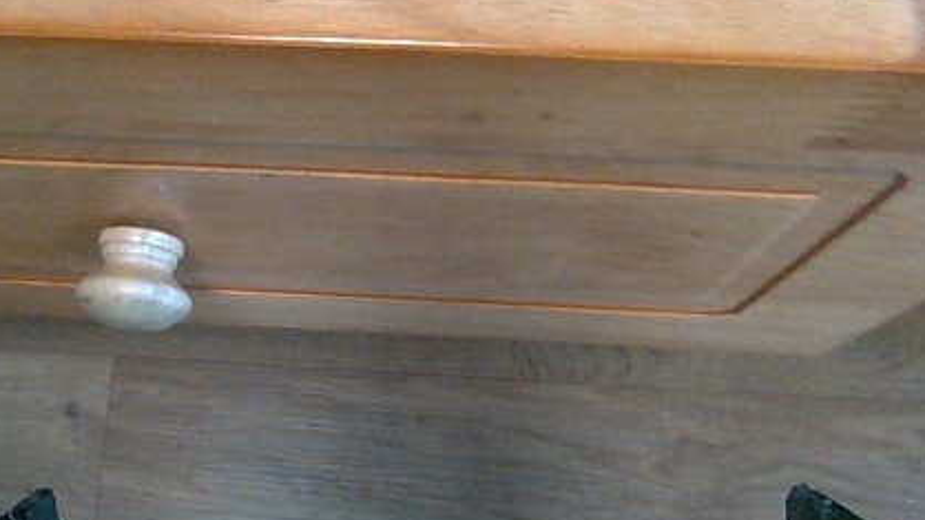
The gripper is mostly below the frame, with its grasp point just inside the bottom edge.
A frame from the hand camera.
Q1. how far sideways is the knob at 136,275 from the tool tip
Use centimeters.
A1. Looks like 5.1cm left.

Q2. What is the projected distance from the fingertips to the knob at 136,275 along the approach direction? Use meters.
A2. Looks like 0.091m.

